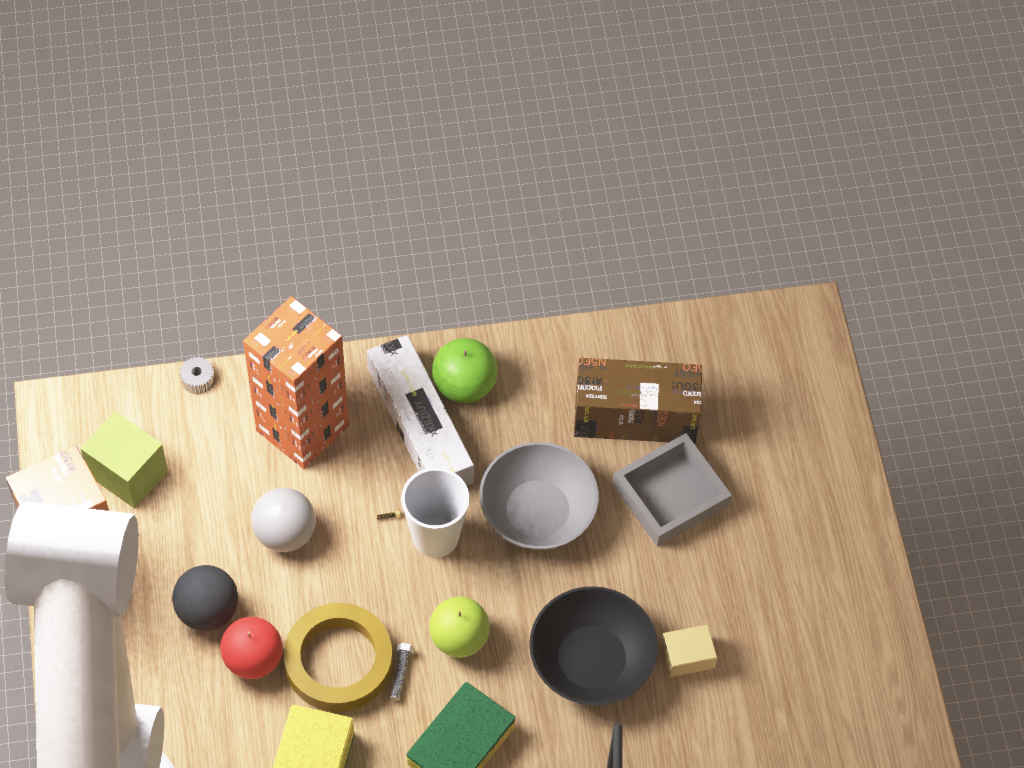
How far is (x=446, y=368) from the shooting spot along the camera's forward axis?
256.0 cm

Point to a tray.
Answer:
(671,489)

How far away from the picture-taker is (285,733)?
2.38 metres

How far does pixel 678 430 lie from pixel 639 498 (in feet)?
0.30

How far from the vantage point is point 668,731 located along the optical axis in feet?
7.97

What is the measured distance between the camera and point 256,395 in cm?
250.2

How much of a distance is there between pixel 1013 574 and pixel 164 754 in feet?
4.25

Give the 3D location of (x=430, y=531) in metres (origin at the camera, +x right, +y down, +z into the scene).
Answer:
(-0.082, 0.149, 2.441)

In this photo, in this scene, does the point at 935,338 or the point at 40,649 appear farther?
the point at 935,338

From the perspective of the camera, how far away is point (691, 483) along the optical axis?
2562 mm

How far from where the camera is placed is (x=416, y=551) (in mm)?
2519

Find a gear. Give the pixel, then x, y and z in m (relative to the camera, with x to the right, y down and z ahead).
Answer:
(197, 375), at (-0.340, -0.009, 2.613)

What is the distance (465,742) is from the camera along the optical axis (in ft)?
7.84

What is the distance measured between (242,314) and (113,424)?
851 millimetres

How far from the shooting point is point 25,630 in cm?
311.2

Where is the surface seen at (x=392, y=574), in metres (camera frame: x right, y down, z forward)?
(-0.124, 0.197, 2.505)

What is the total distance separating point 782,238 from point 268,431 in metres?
1.12

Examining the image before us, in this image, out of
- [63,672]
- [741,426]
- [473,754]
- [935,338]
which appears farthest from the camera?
[935,338]

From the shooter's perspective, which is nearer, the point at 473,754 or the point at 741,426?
the point at 473,754
